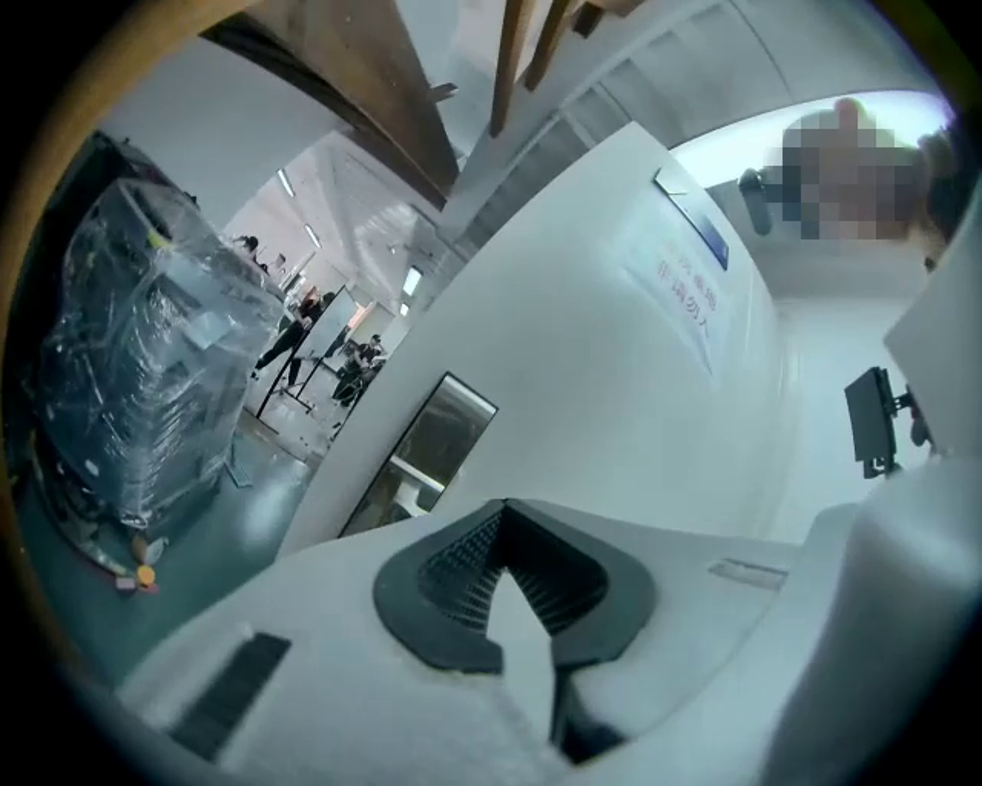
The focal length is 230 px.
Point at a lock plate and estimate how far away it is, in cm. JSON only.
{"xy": [433, 445], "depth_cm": 23.3}
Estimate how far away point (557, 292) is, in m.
0.28
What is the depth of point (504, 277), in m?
0.26
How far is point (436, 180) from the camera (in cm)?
110.9
